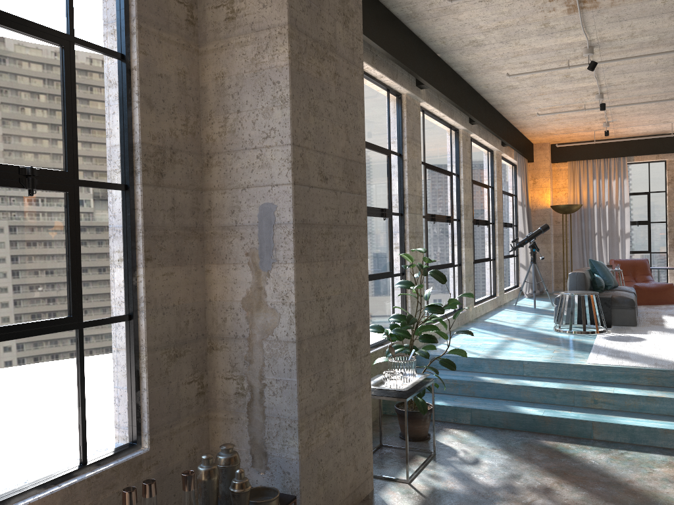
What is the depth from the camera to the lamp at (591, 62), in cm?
632.9
